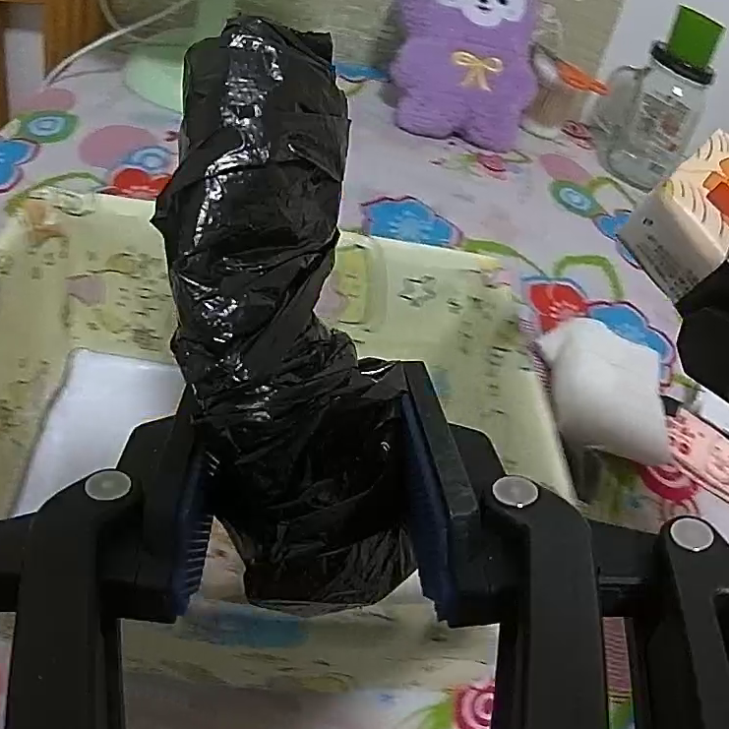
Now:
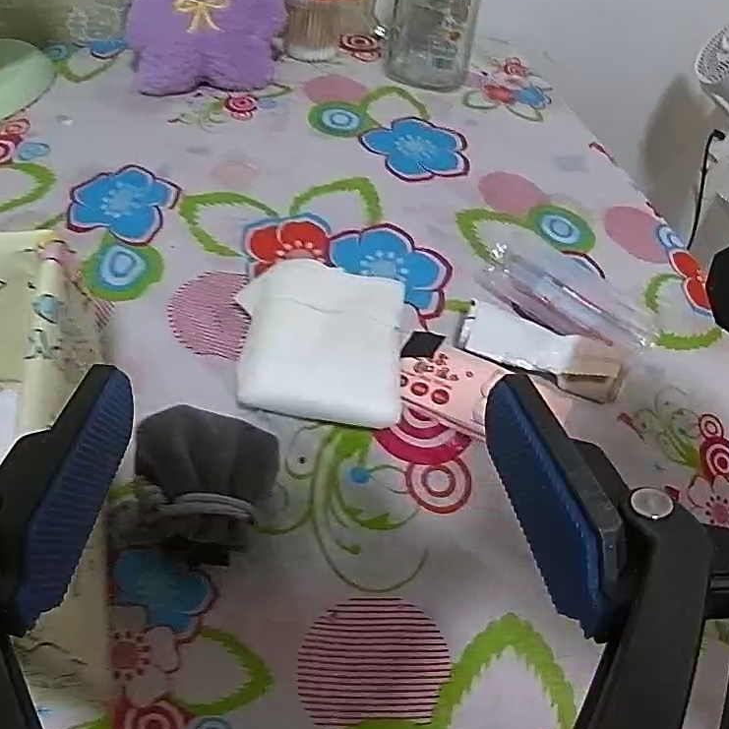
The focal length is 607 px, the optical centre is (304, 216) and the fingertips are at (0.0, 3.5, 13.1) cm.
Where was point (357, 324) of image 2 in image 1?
[636, 382]
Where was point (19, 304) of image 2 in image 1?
[435, 317]
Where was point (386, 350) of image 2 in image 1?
[657, 407]
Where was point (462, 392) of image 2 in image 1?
[698, 447]
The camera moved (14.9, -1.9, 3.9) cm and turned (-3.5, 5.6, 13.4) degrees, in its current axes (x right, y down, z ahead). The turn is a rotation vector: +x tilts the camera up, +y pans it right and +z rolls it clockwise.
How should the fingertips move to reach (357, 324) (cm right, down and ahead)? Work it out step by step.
Same point in image 1: (636, 382)
Lens distortion: too large to triangulate
Depth ≈ 28.2 cm
Right of the camera = (x − centre x) × depth / focal length = (357 − 304) × 28.2 / 607 = 2.5 cm
Down from the camera = (y − centre y) × depth / focal length = (324 − 216) × 28.2 / 607 = 5.0 cm
From the fingertips = (right, down, depth) − fingertips = (2.5, 5.0, 28.2) − (0.0, 3.5, 13.1) = (2.5, 1.5, 15.1) cm
Would the fingertips close on that exact spot? no
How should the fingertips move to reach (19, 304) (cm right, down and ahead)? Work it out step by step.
Same point in image 1: (435, 317)
Lens distortion: too large to triangulate
Depth ≈ 21.8 cm
Right of the camera ≈ -11.2 cm
Down from the camera ≈ 3.4 cm
From the fingertips = (right, down, depth) − fingertips = (-11.2, 3.4, 21.8) − (0.0, 3.5, 13.1) = (-11.2, -0.1, 8.7) cm
Would the fingertips close on that exact spot? no
